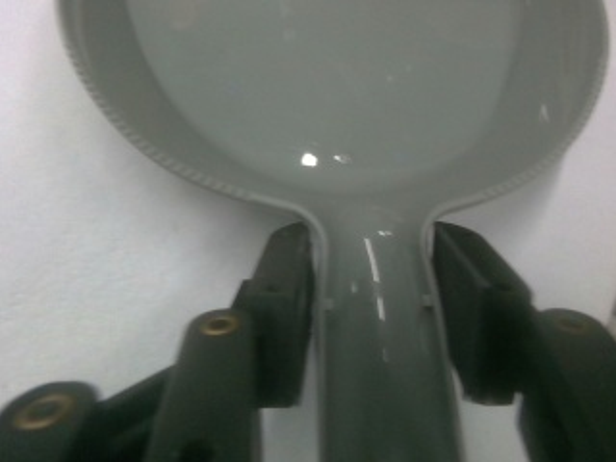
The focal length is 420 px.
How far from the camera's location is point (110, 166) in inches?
5.52

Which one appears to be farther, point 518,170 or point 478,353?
point 518,170

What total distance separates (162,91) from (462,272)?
0.111 m

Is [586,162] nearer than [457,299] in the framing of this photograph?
No

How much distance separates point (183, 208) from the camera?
0.136 metres

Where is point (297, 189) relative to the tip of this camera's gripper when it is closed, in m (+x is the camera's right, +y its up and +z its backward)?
(-0.019, 0.020, -0.009)

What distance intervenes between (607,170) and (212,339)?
158 millimetres

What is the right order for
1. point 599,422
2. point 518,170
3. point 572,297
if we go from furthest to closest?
point 572,297 → point 518,170 → point 599,422

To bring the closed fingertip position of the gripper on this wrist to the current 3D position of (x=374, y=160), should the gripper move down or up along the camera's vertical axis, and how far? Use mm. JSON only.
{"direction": "up", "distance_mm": 30}

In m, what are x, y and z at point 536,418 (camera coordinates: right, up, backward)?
(0.035, -0.029, -0.061)

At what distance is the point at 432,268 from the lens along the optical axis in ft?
0.302

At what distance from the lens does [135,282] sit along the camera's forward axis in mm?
128

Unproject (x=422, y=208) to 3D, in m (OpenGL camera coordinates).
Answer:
(0.029, 0.006, -0.105)

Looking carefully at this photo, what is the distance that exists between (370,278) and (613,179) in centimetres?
12.0

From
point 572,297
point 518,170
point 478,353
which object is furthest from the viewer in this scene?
point 572,297

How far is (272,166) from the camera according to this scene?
0.433ft

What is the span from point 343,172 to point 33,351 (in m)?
0.103

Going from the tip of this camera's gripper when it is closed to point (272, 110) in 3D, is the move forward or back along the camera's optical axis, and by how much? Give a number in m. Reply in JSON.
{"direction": "forward", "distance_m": 0.030}

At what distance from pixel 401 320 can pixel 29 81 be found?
0.150 m

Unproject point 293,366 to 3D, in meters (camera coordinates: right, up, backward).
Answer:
(-0.002, -0.024, -0.075)

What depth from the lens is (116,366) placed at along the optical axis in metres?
0.119

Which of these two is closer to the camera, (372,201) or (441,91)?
(372,201)

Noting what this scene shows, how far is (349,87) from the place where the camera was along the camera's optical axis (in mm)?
149

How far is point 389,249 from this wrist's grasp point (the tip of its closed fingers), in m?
0.019

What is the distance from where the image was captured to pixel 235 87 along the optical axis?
145 mm

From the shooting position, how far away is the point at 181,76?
14.3 centimetres

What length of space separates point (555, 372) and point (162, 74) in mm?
139
